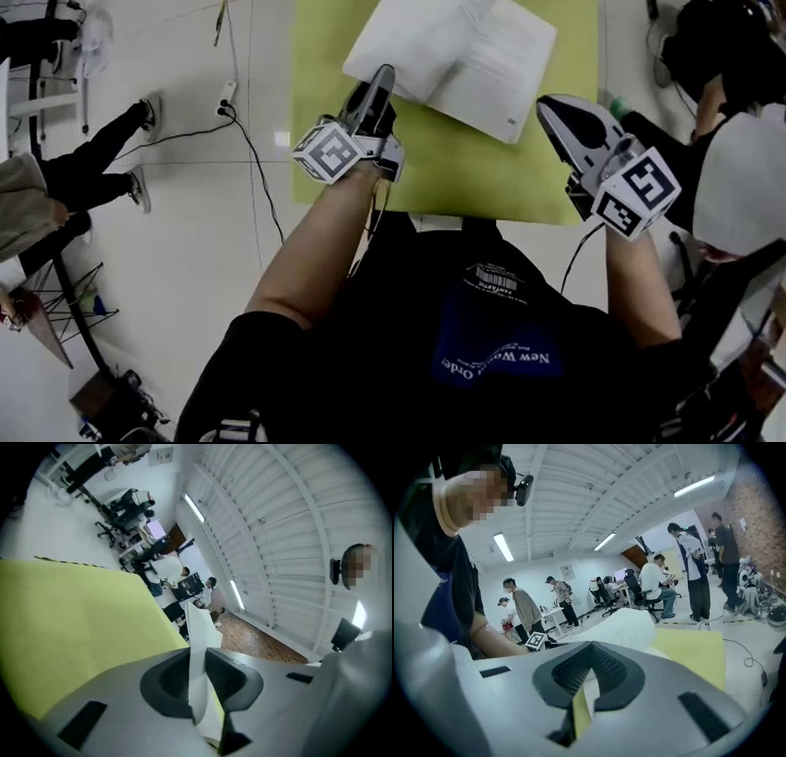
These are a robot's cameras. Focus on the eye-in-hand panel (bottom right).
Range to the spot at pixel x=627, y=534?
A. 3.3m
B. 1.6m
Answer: A.
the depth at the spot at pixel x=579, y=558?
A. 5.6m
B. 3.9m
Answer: B.
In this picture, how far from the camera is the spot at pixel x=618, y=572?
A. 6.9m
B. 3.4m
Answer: B.
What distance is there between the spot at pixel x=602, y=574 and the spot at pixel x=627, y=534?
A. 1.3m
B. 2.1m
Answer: B.
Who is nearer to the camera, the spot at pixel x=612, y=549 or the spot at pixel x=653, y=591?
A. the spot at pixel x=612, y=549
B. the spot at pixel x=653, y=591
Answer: B.
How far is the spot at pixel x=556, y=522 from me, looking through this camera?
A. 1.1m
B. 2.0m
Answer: B.
